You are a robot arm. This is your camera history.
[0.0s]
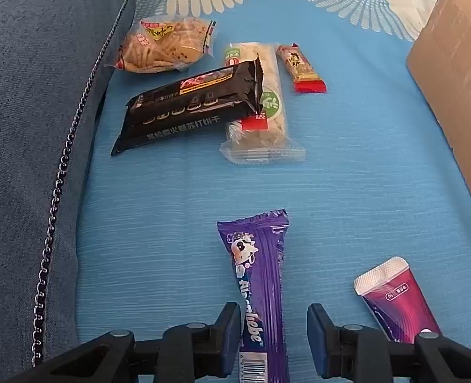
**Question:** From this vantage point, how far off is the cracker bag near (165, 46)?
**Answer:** 10.8in

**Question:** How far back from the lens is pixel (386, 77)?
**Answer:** 12.4in

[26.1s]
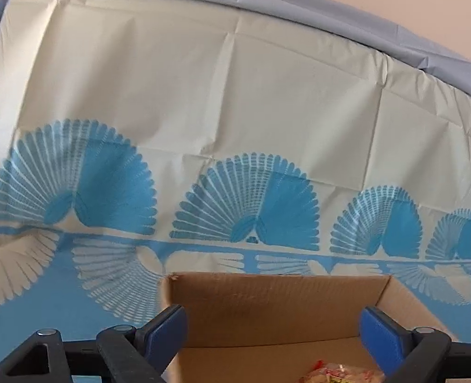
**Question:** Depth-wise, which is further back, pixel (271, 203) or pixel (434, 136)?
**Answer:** Pixel (434, 136)

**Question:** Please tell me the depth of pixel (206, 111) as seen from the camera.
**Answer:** 21.3in

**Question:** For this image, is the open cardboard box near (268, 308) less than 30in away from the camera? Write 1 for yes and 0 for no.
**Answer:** 1

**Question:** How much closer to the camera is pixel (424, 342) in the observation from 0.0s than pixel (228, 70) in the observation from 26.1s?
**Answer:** 18.4in

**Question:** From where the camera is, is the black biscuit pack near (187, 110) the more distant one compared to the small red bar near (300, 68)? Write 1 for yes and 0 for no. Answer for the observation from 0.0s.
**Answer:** 0

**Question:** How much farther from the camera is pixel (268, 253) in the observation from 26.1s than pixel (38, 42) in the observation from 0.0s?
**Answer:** 17.3in

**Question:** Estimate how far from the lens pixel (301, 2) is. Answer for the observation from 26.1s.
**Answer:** 24.3in

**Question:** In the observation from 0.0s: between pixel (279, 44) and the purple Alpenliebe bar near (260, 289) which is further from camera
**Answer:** Pixel (279, 44)

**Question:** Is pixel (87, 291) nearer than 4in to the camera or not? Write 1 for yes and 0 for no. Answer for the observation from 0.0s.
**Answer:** 0

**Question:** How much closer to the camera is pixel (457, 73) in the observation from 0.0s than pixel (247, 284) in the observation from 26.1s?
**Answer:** 3.4in

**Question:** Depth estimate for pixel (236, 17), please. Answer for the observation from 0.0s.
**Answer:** 13.8in

